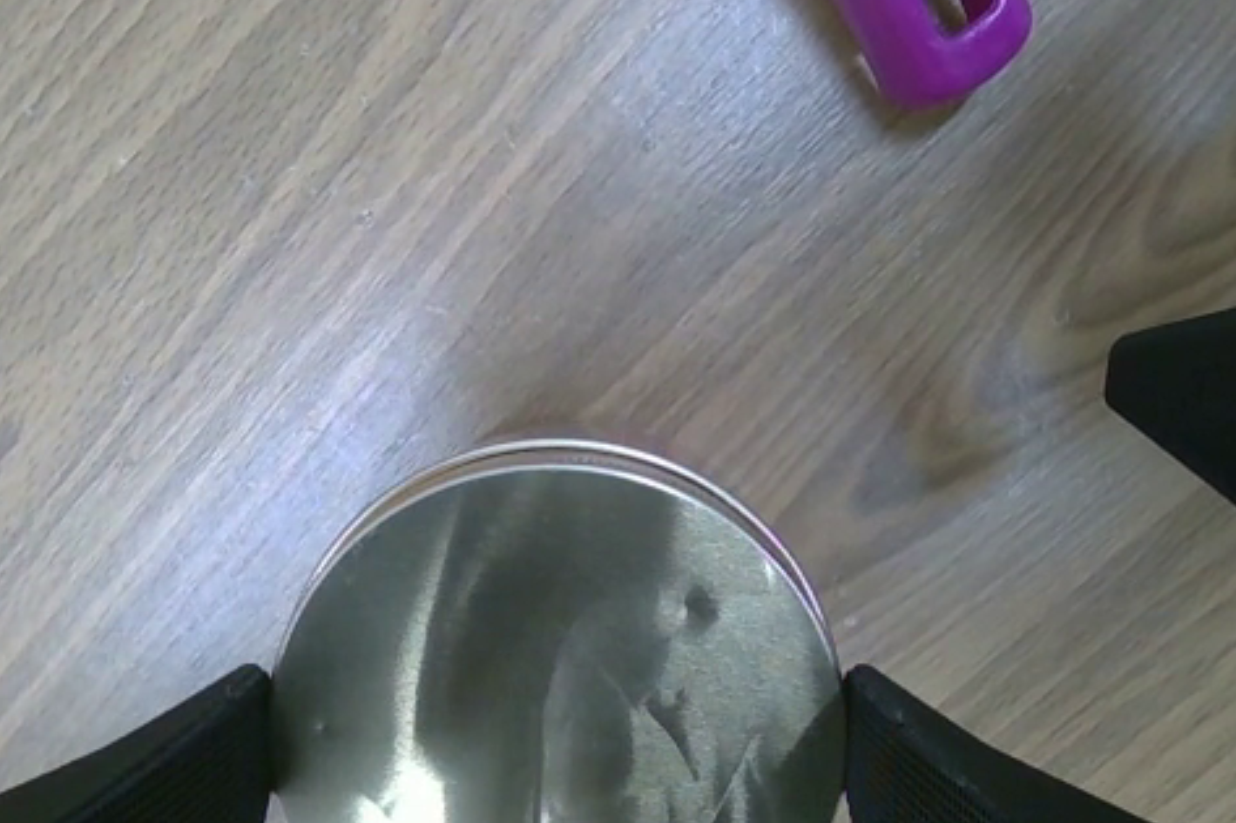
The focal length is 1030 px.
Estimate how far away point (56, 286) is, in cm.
19.5
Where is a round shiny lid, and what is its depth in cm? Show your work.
Location: (560, 693)
Opposite edges: (275, 723), (842, 723)
Apparent size = 842 - 275 = 567 px
Real size ~ 7.7 cm
Depth = focal length * real size / apparent size = 1030 * 7.7 / 567 = 14.0 cm
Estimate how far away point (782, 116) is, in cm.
18.4
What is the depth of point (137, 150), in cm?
18.9
